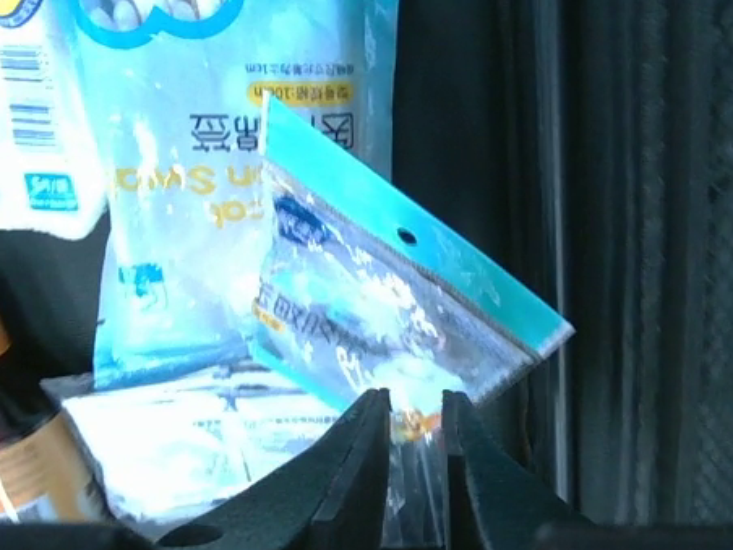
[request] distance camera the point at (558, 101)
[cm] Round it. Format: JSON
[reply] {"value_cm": 13}
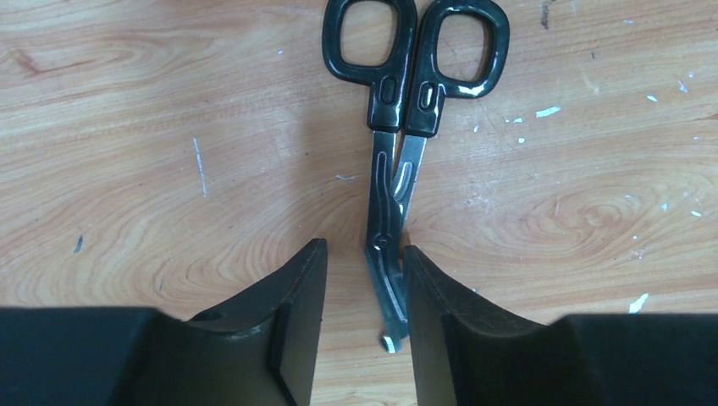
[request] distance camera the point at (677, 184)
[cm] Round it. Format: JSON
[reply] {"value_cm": 14}
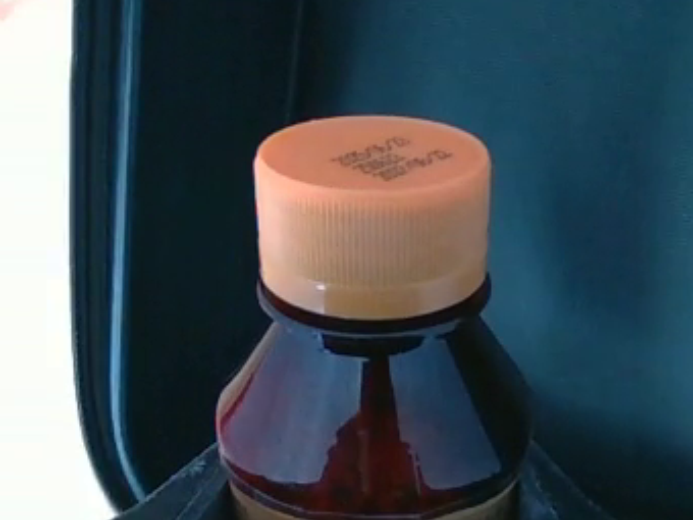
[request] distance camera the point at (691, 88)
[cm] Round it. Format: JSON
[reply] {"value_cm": 21}
